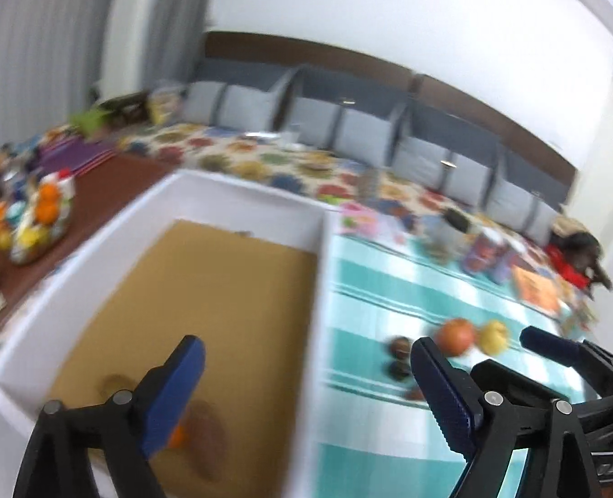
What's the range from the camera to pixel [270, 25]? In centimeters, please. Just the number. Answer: 125.5
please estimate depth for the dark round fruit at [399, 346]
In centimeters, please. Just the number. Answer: 37.4
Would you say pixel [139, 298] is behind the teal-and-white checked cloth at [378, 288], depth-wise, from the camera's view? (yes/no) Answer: no
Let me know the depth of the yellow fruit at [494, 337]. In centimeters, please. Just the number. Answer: 40.2
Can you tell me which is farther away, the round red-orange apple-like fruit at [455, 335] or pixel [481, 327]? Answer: pixel [481, 327]
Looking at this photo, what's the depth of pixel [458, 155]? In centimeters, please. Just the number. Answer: 120.0
